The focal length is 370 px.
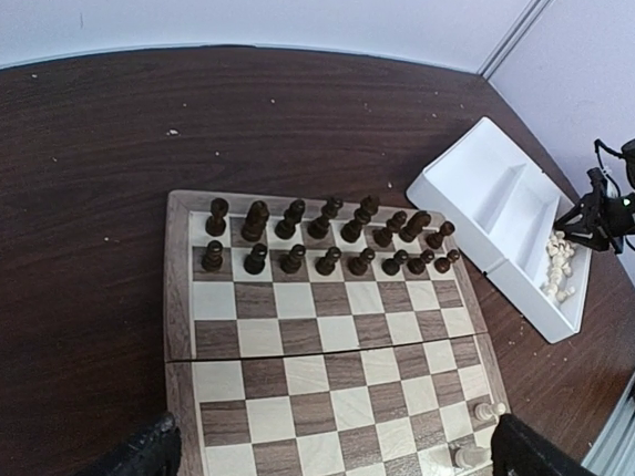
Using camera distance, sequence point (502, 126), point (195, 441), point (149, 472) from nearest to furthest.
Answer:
point (149, 472) → point (195, 441) → point (502, 126)

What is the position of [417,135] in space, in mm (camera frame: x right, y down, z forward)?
(145, -150, 518)

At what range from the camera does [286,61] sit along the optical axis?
508mm

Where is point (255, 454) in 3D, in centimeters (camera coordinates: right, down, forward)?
(-4.1, 13.9, 21.1)

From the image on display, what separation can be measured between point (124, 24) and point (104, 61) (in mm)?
66

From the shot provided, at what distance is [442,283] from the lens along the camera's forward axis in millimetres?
343

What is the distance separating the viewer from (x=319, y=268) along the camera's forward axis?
0.984ft

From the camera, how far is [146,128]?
354 millimetres

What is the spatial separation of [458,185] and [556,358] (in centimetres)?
26.5

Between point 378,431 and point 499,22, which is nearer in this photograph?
point 378,431

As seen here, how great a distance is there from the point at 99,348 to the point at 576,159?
0.91 metres

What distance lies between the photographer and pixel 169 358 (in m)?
0.23

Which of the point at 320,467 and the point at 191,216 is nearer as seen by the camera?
the point at 320,467

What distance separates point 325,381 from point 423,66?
65.2cm

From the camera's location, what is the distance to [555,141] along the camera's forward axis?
2.391 feet

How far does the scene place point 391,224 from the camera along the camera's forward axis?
32.8 cm

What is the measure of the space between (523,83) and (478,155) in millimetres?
413

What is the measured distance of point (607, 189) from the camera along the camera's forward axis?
0.44 metres

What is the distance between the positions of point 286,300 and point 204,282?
6.3 cm

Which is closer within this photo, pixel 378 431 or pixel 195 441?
pixel 195 441

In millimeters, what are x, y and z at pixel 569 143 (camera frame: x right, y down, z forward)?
(571, -221, 700)

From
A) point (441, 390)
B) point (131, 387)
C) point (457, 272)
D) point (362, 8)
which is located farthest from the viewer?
point (362, 8)

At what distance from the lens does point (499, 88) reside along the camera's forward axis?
2.742 feet
